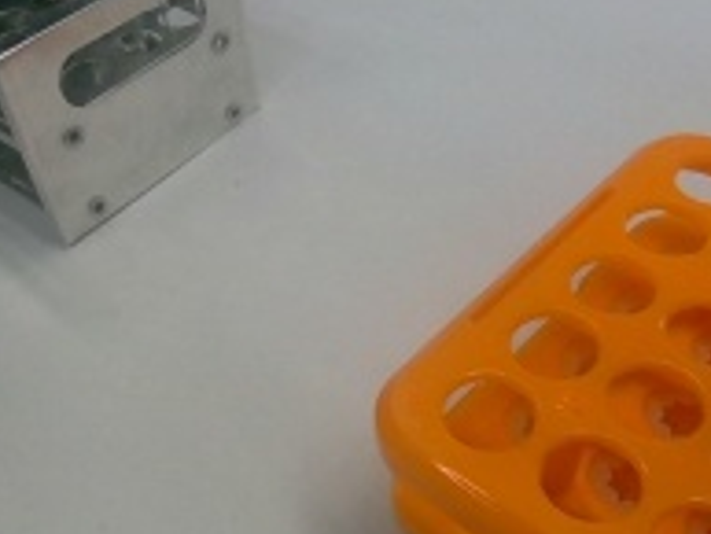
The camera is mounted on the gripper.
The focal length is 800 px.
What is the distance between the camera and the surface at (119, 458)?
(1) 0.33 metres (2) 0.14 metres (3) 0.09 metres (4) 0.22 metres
(4)
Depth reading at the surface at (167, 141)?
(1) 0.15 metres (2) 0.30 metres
(2)
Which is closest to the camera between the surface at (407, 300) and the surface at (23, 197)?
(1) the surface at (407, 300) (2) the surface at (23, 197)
(1)
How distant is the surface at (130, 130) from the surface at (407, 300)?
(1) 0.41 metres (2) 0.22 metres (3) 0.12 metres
(3)
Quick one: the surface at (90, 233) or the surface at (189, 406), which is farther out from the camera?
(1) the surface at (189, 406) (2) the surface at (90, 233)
(2)
